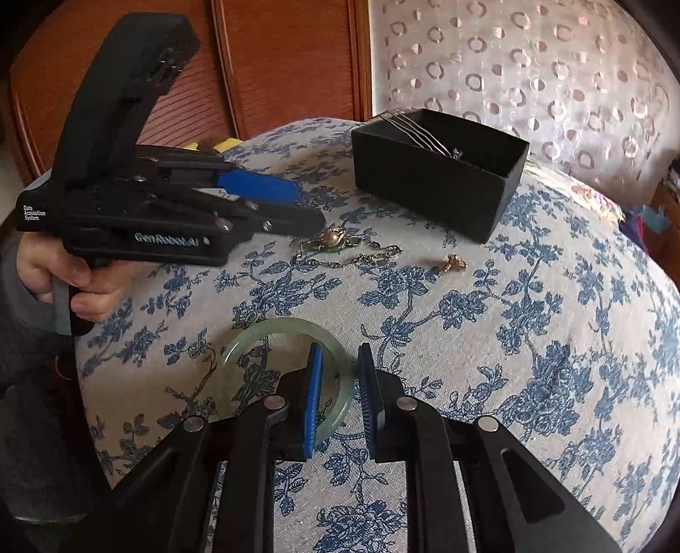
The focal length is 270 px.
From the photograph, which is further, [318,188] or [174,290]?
[318,188]

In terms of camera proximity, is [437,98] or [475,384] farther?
[437,98]

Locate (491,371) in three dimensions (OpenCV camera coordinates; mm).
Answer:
(79, 49, 115)

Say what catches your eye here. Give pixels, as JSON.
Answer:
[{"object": "pale green bangle", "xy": [251, 341]}]

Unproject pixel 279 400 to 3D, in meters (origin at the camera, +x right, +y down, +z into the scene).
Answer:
(-0.019, 0.039, 0.076)

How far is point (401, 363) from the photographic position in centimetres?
12.5

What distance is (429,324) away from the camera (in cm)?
13.8

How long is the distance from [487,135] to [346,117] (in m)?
1.21

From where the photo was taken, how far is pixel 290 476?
9.2 cm

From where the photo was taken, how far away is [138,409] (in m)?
0.11

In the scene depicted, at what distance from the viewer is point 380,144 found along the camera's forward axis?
184mm

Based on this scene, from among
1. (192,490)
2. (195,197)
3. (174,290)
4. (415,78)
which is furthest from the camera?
(415,78)

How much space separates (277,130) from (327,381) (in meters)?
0.43

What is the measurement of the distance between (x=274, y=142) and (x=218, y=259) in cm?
33.0

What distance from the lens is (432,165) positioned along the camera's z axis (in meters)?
0.17

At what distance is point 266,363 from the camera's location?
0.13m

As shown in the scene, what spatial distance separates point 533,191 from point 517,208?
0.193 feet

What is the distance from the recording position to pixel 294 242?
19.3 centimetres
